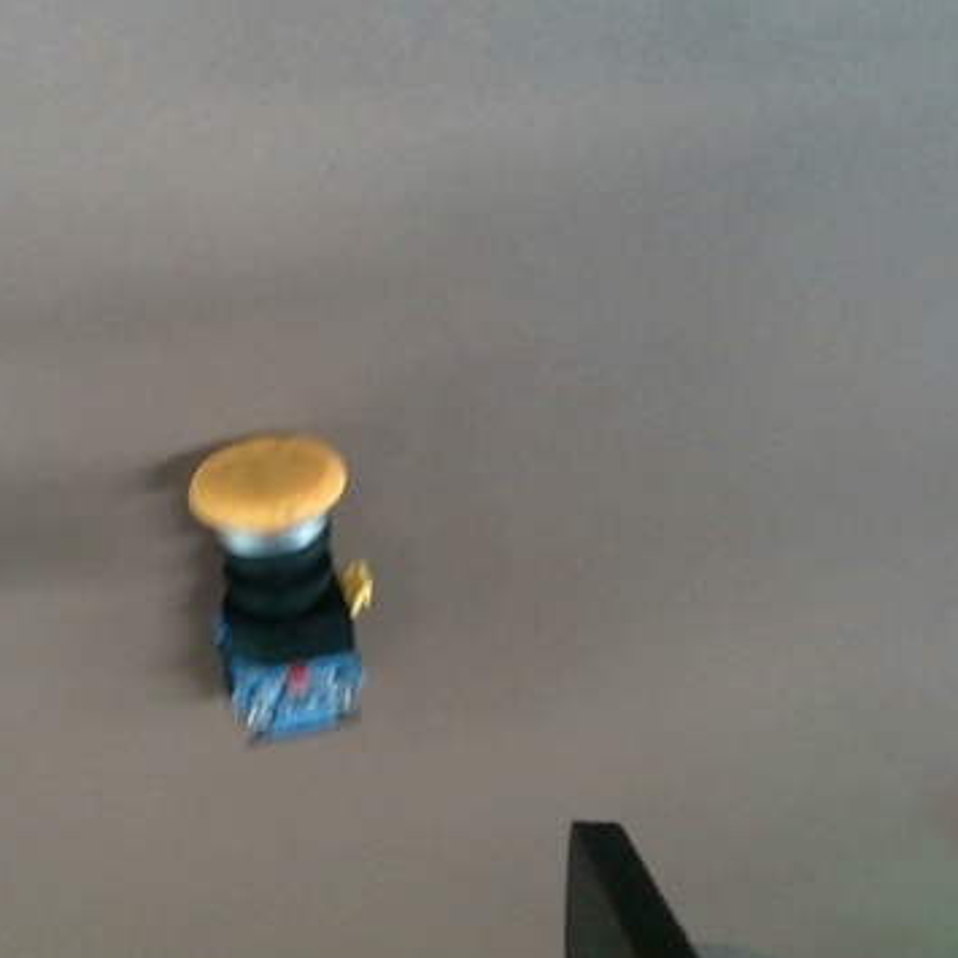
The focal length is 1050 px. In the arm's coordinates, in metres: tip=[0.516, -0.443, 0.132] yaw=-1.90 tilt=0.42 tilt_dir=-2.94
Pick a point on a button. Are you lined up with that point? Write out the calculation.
Button: at (276, 592)
Spot straight below the gripper: (178, 516)
Offset right in the picture ≈ 0.021 m
Offset up in the picture ≈ -0.011 m
Picture right, in the arm's axes = (cos(yaw), sin(yaw)) = (cos(-1.90), sin(-1.90)) = (-0.323, -0.946)
Picture up, in the arm's axes = (-sin(yaw), cos(yaw)) = (0.946, -0.323)
Move = offset right × picture right + offset up × picture up = 0.021 × (-0.323, -0.946) + (-0.011) × (0.946, -0.323) = (-0.017, -0.016) m
New position = tip + move = (0.516, -0.443) + (-0.017, -0.016) = (0.499, -0.459) m
Length of the move = √((-0.017)² + (-0.016)²) = 0.023 m
Lined up (within 0.02 m)? 0.023 ≥ 0.02, so no
